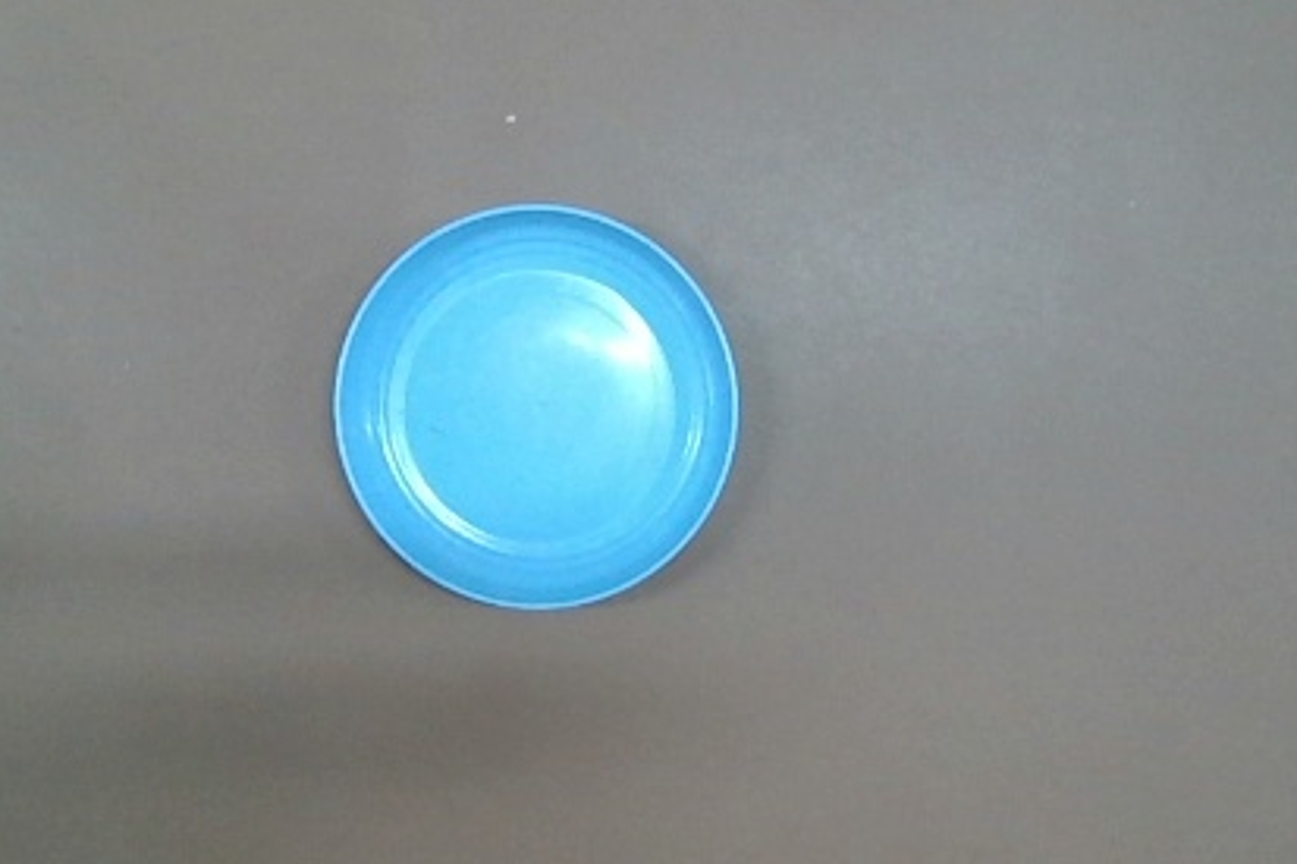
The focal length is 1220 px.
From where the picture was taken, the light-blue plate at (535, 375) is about 61 cm away.
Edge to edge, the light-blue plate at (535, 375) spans 20 cm.
